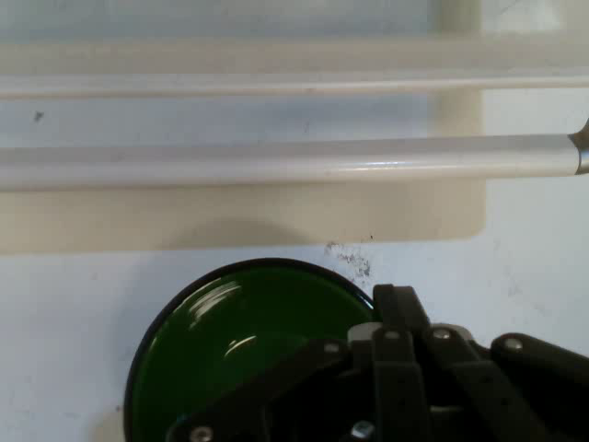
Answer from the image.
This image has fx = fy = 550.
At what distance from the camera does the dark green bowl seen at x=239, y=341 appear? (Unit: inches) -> 14.0 in
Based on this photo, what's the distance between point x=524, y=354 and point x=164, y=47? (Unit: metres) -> 0.339 m
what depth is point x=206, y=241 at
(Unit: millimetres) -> 388 mm
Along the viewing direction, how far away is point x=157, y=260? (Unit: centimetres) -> 38.6 cm
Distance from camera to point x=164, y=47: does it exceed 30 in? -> no
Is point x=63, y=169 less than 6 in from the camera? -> no
